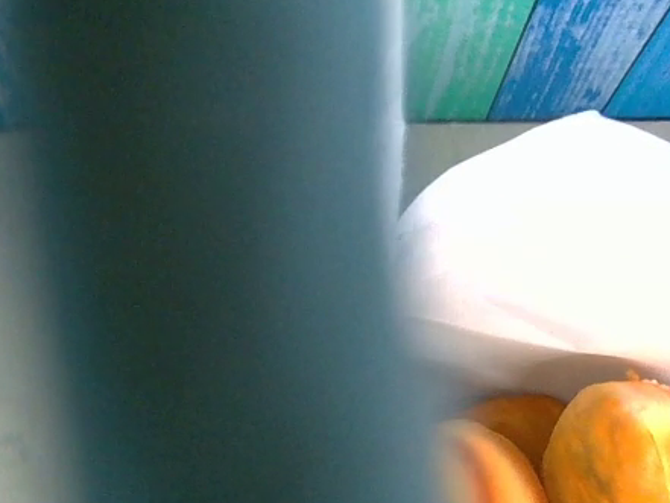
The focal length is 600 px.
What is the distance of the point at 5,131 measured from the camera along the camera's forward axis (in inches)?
16.94

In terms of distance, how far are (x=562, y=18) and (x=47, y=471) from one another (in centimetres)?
43.1

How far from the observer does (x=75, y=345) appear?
357 mm

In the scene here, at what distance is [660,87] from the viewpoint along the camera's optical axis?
47.1cm

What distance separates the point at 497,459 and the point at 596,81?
1.338ft

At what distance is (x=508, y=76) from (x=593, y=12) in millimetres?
69

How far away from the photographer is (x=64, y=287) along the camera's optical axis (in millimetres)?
374

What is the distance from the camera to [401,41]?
415mm

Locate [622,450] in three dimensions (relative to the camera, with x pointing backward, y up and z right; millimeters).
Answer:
(-123, -42, 61)

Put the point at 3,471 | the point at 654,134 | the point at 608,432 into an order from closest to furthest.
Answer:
the point at 608,432
the point at 3,471
the point at 654,134

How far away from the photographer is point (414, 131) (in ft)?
1.499

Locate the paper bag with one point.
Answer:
(602,234)

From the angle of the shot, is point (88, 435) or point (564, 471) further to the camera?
point (88, 435)

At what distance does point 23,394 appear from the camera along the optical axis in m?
0.341

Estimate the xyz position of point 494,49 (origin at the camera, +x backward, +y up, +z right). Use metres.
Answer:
(-0.427, 0.141, 0.112)

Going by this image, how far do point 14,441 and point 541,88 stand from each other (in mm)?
435

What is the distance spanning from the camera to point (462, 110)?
475 millimetres
